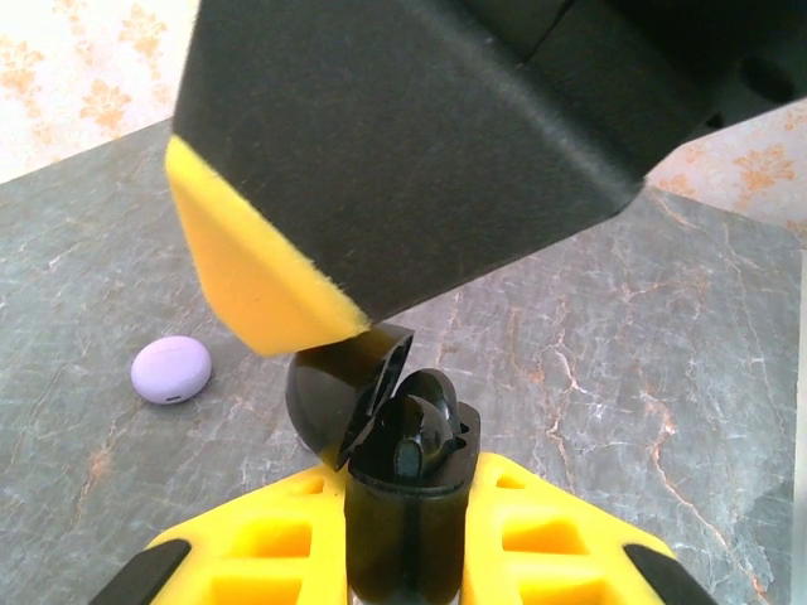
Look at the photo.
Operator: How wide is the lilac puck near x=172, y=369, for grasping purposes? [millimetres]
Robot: About 49 millimetres across.
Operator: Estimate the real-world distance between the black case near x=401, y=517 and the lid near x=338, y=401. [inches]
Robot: 0.7 inches or so.
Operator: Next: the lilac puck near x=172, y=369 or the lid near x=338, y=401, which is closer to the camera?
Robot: That's the lid.
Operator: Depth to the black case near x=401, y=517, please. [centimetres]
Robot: It's 7.0 centimetres away.
